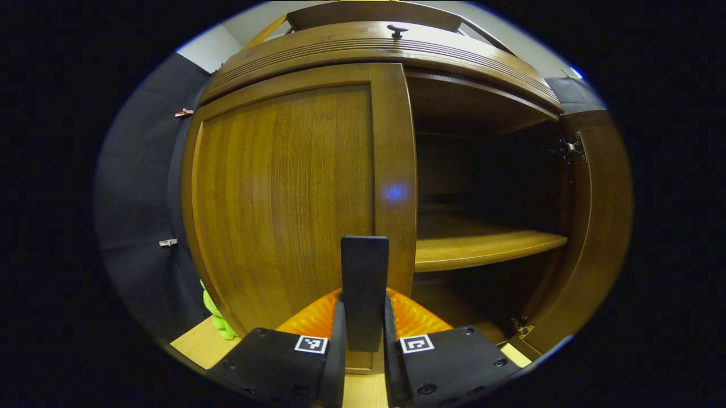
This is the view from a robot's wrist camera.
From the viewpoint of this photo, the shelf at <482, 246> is seven inches away.
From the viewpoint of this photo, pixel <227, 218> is six inches away.
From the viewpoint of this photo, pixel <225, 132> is six inches away.
